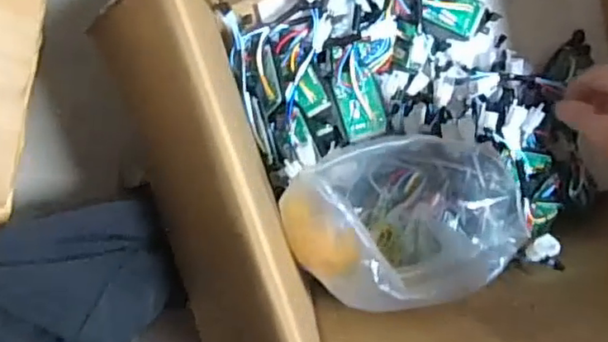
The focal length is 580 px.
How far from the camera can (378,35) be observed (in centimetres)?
69.7

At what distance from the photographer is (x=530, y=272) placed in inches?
27.18

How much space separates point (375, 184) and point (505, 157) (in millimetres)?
157

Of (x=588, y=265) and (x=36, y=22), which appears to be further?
(x=588, y=265)

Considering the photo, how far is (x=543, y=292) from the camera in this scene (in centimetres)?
65.0

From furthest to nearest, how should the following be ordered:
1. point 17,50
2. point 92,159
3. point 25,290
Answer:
point 92,159 > point 17,50 > point 25,290

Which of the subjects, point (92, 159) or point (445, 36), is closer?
point (445, 36)

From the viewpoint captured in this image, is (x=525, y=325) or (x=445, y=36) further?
(x=445, y=36)

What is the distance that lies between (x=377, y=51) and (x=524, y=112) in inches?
7.49

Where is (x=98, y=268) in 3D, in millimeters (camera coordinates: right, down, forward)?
(-161, 77, 459)

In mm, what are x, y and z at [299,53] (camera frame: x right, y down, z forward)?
(-5, -138, 685)

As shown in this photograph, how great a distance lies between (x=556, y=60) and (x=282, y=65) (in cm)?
35.8

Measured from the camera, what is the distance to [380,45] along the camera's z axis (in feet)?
2.382

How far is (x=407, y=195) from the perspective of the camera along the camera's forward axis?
689 mm

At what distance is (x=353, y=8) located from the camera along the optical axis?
2.306 ft

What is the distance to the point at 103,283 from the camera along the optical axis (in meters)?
0.470

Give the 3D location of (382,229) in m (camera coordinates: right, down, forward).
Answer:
(0.094, 0.070, 0.707)

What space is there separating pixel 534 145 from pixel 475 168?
0.107 meters

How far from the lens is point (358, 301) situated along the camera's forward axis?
2.043 feet

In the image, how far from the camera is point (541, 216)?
73.0 centimetres

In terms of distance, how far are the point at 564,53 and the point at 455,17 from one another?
0.156m

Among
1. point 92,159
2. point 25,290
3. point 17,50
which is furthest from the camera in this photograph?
point 92,159

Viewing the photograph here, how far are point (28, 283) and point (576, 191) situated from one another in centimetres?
63.2
